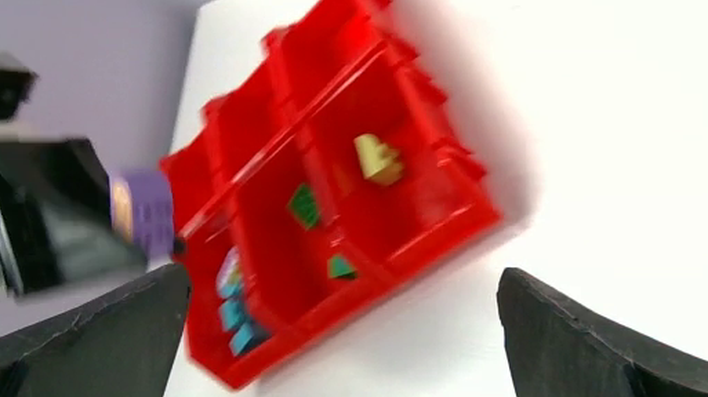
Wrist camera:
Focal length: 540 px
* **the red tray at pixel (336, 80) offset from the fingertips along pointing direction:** 12.6 inches
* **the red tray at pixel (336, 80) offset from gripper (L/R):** left by 0.7 inches
